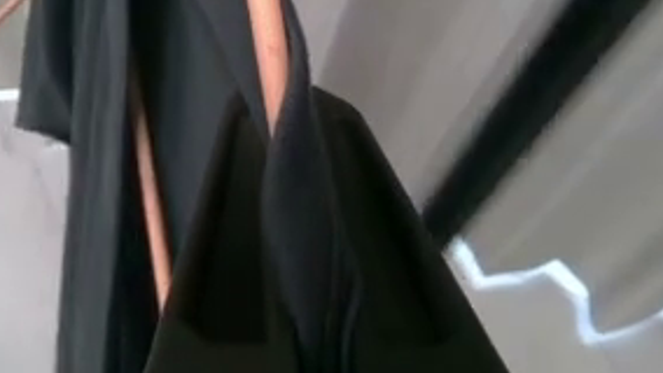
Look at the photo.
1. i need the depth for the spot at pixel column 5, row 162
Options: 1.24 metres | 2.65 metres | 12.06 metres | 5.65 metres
1.24 metres
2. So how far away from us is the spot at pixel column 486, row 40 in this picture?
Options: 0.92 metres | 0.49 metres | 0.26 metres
0.92 metres
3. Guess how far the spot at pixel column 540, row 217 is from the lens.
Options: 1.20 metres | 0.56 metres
1.20 metres
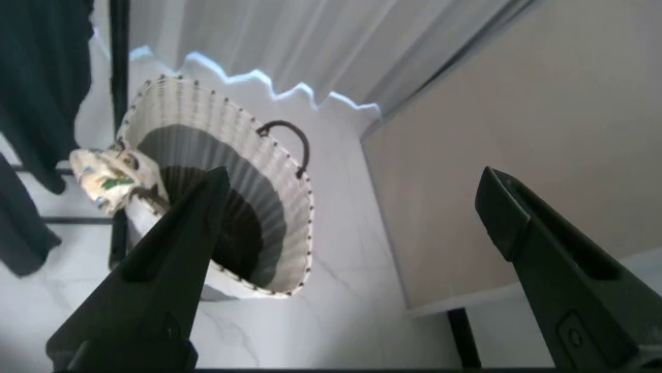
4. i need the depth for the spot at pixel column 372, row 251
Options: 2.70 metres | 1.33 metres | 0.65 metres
1.33 metres
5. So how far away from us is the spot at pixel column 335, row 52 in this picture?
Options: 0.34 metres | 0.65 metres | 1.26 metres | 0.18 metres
1.26 metres
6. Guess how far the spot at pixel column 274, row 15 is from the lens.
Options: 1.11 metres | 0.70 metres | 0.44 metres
1.11 metres
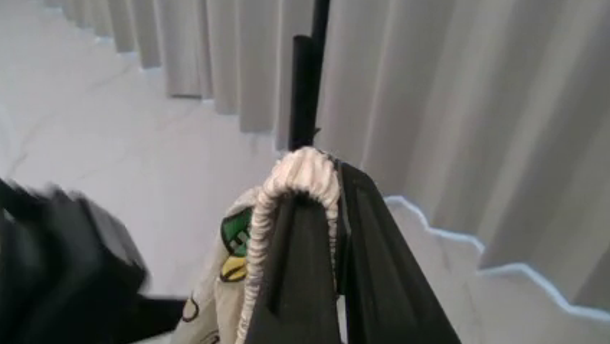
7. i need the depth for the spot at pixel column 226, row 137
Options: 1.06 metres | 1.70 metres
1.70 metres
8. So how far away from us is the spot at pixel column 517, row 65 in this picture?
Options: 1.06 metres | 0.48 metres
1.06 metres
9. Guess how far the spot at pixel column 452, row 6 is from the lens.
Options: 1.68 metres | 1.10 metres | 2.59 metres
1.10 metres
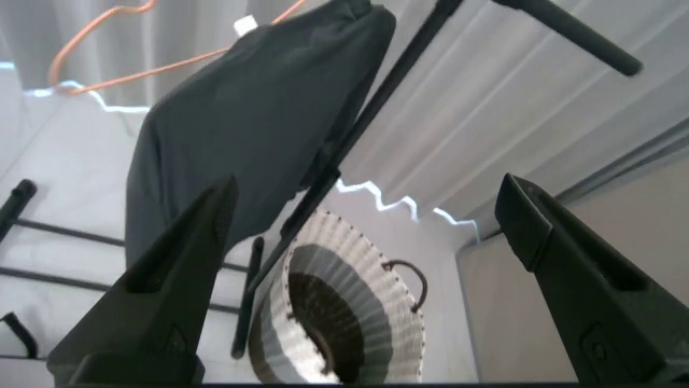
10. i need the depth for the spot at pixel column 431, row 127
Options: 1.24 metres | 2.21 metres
1.24 metres
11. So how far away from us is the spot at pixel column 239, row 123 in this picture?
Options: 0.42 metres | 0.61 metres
0.42 metres
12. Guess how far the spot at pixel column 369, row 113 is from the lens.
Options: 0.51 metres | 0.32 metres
0.51 metres
